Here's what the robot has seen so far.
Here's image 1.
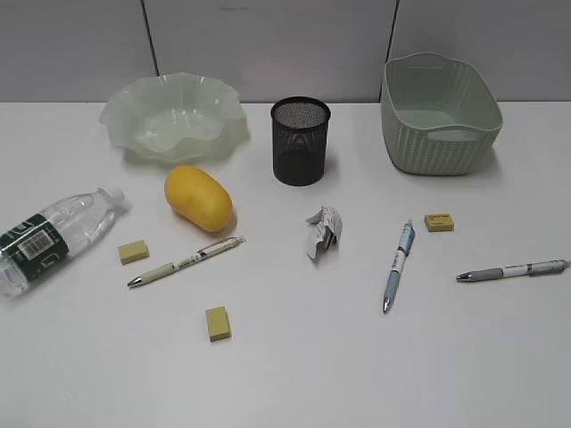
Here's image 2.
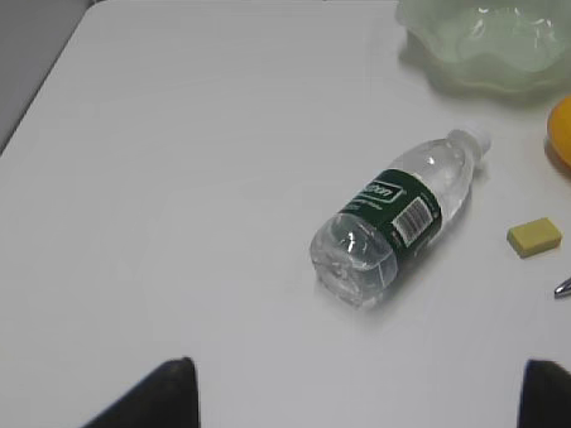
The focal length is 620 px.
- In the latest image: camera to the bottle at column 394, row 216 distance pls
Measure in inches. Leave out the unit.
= 15.7
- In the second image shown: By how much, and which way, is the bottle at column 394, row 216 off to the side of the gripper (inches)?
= 1.2 right
